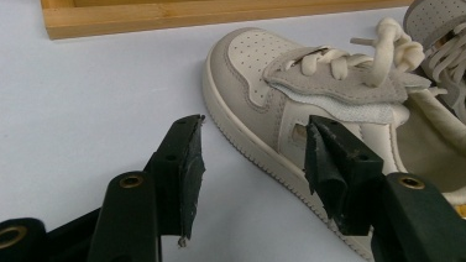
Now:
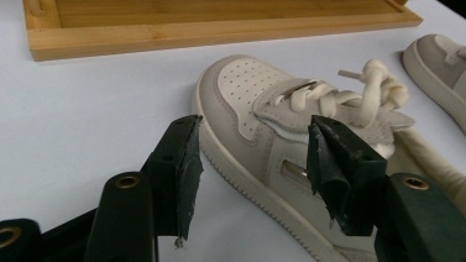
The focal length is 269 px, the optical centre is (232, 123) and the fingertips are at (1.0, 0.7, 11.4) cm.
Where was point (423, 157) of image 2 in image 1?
[439, 121]
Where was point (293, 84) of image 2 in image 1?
[304, 52]
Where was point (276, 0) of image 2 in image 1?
out of view
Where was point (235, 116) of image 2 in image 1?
[246, 84]
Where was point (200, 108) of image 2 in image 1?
[211, 78]
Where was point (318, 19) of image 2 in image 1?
out of view
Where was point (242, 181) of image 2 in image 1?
[254, 149]
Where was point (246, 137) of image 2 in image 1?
[257, 104]
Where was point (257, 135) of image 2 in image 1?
[268, 101]
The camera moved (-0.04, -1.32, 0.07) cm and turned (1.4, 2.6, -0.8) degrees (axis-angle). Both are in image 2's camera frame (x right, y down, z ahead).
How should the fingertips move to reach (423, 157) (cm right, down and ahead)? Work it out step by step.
Match in image 1: (439, 121)
Lens distortion: small
With the camera's turn undone = (439, 121) rotated by (-1.4, -2.6, 0.8) degrees = (420, 130)
Disparity in y = 130 − 157 = -27 px
Pixels from centre = 130 − 123 = 7 px
Depth = (focal length × move down − pixels from centre × move ahead) / disparity = (269 × (-1.32) − 7 × 0.07) / (-27) = (-355.08 − 0.49) / (-27) = -355.57 / (-27) = 13.2 cm
Right of the camera = (x − centre x) × depth / focal length = (423 − 232) × 13.2 / 269 = 9.4 cm
Down from the camera = (y − centre y) × depth / focal length = (157 − 123) × 13.2 / 269 = 1.7 cm
From the fingertips = (right, down, depth) − fingertips = (9.4, 1.7, 13.2) − (1.0, 0.7, 11.4) = (8.4, 1.0, 1.8) cm
If I closed now, would that point be between the fingertips? no
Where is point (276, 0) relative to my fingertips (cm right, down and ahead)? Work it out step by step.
Match in image 1: out of view, so can't triangulate
Depth by eye ≈ 30.5 cm
Right of the camera ≈ 5.0 cm
Down from the camera ≈ -14.1 cm
From the fingertips = (right, down, depth) − fingertips = (5.0, -14.1, 30.5) − (1.0, 0.7, 11.4) = (4.0, -14.8, 19.1) cm
If I closed now, would that point be between the fingertips? no
